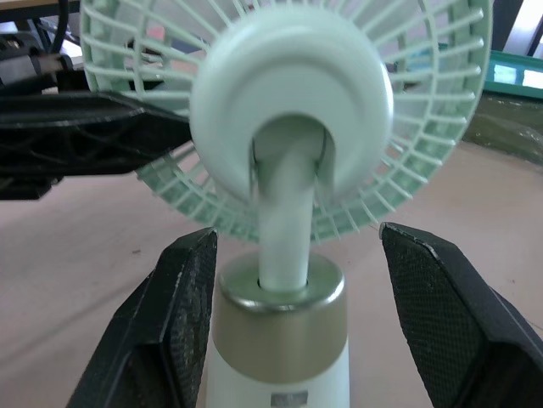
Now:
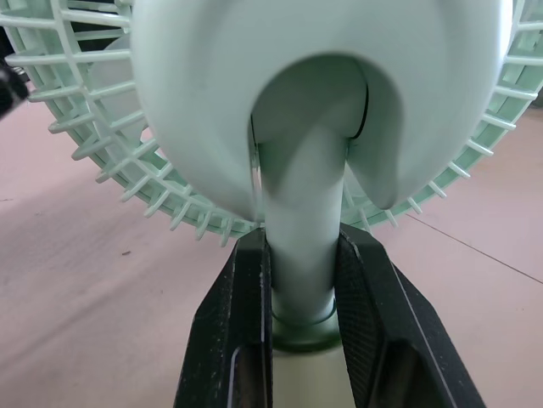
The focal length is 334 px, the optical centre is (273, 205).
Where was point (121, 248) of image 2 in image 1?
[132, 247]
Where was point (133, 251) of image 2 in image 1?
[143, 249]
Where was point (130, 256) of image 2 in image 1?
[139, 254]
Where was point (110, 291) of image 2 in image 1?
[121, 284]
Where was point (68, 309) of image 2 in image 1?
[82, 297]
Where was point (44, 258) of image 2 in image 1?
[61, 252]
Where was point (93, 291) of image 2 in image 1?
[106, 283]
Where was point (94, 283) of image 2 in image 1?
[107, 276]
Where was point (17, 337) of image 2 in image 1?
[36, 319]
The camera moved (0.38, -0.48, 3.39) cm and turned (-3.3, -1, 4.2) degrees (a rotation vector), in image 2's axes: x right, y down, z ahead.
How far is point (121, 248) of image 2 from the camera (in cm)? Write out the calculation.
In image 1: (132, 247)
Lens distortion: small
With the camera's turn undone = (132, 247) rotated by (3.3, 1, -4.2) degrees = (142, 237)
Disparity in x = 142 - 121 = 21 px
Pixels from centre = 142 - 273 = -131 px
Depth = (focal length × move right - pixels from centre × move ahead) / disparity = (334 × 0.38 - (-131) × 3.39) / 21 = (126.92 - (-444.09)) / 21 = 571.01 / 21 = 27.2 cm
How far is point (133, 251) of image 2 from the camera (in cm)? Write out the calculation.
In image 1: (143, 249)
Lens distortion: small
With the camera's turn undone = (143, 249) rotated by (3.3, 1, -4.2) degrees = (153, 238)
Disparity in x = 153 - 133 = 20 px
Pixels from centre = 153 - 273 = -120 px
Depth = (focal length × move right - pixels from centre × move ahead) / disparity = (334 × 0.38 - (-120) × 3.39) / 20 = (126.92 - (-406.8)) / 20 = 533.72 / 20 = 26.7 cm
